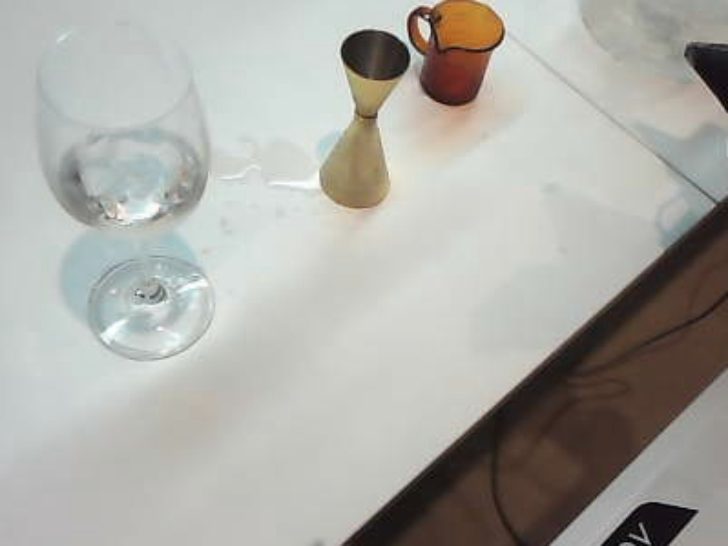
Operator: What's the distance to the point at [79, 183] from the camera position? Round it.
Robot: The point at [79, 183] is at a depth of 38 centimeters.
Operator: distance camera the point at [466, 61]
Round it.
Robot: The point at [466, 61] lies at roughly 62 centimeters from the camera.
Operator: Estimate the camera's range to the point at [721, 81]. Round it.
Robot: The camera is separated from the point at [721, 81] by 55 centimeters.
Operator: Which sits closer to the camera, the point at [42, 273] or the point at [212, 41], in this frame?
Robot: Between the point at [42, 273] and the point at [212, 41], the one closer to the camera is the point at [42, 273].
